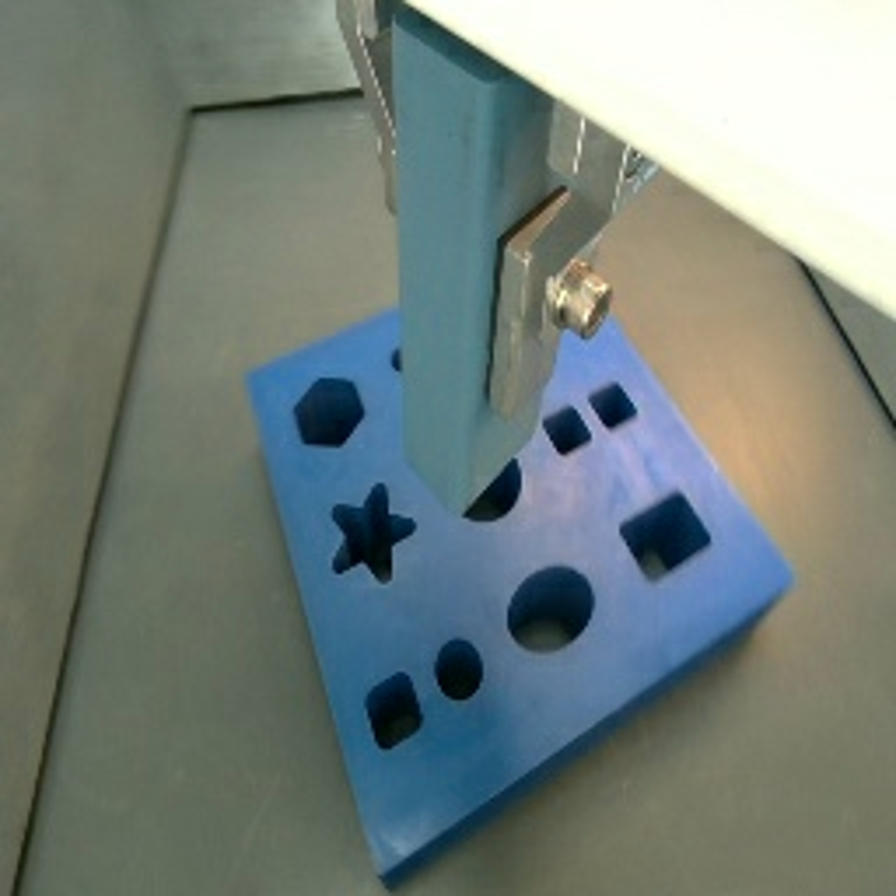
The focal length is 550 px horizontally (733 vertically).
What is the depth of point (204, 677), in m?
0.308
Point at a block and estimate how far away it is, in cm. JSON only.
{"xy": [470, 659], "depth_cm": 27.1}
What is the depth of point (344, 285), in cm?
45.4
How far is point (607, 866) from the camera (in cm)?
26.2
